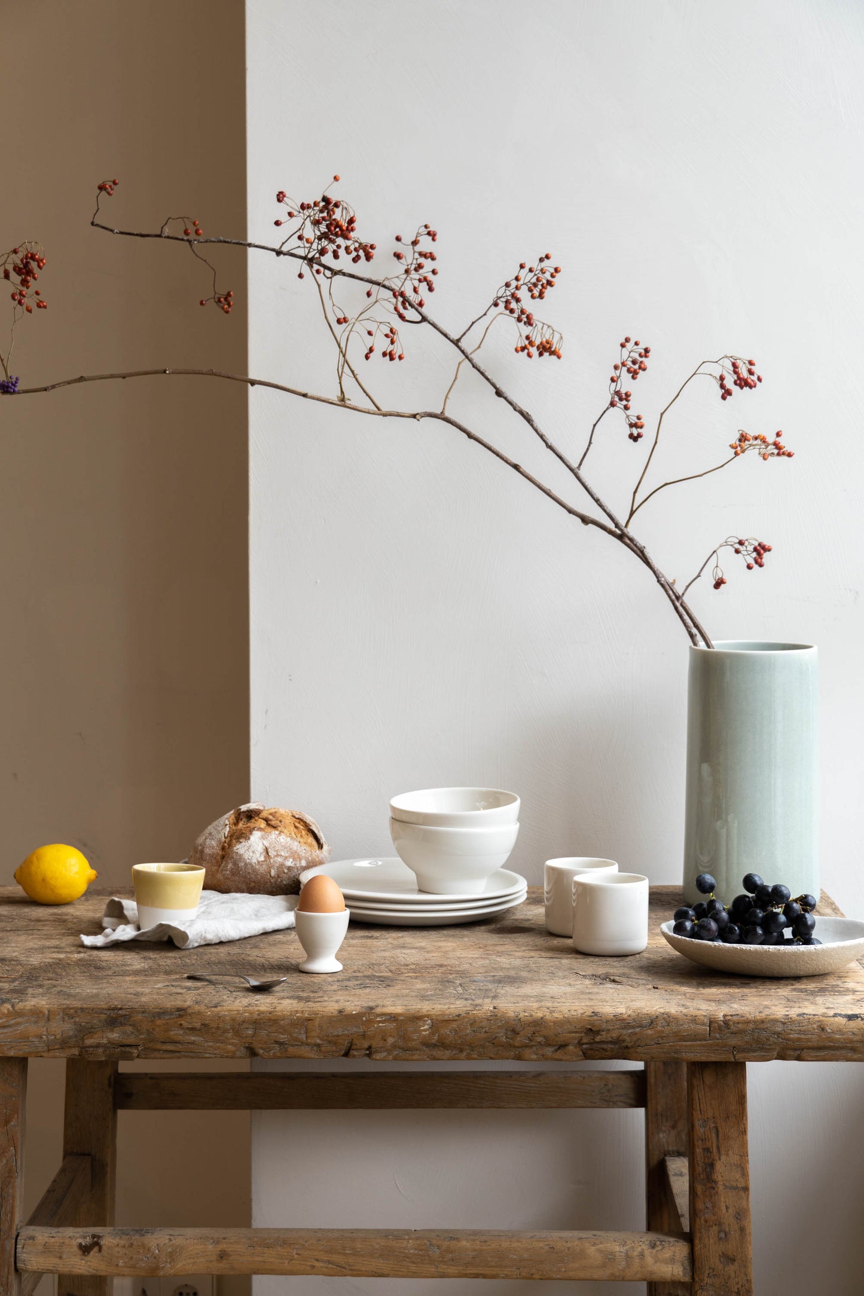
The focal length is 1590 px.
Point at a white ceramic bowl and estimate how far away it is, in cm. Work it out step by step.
Location: (452, 854)
Endpoints: (397, 852), (509, 855)
Apparent size = √((509 - 397)² + (855 - 852)²) = 112 px
True size ≈ 11.3 cm
Distance = focal length · true size / apparent size = 1590 · 11.3 / 112 = 160.4 cm
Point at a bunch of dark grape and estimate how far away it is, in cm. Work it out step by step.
Location: (749, 915)
Endpoints: (675, 913), (815, 919)
Apparent size = √((815 - 675)² + (919 - 913)²) = 140 px
True size ≈ 12.7 cm
Distance = focal length · true size / apparent size = 1590 · 12.7 / 140 = 144.2 cm
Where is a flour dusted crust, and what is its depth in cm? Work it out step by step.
Location: (259, 850)
Endpoints: (189, 858), (327, 844)
Apparent size = √((327 - 189)² + (858 - 844)²) = 139 px
True size ≈ 14.6 cm
Distance = focal length · true size / apparent size = 1590 · 14.6 / 139 = 167.0 cm
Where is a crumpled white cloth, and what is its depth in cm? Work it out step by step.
Location: (201, 926)
Endpoints: (82, 936), (292, 913)
Apparent size = √((292 - 82)² + (936 - 913)²) = 211 px
True size ≈ 20.8 cm
Distance = focal length · true size / apparent size = 1590 · 20.8 / 211 = 156.7 cm
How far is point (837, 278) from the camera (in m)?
1.82
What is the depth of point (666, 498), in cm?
184.0
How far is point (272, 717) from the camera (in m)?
1.86
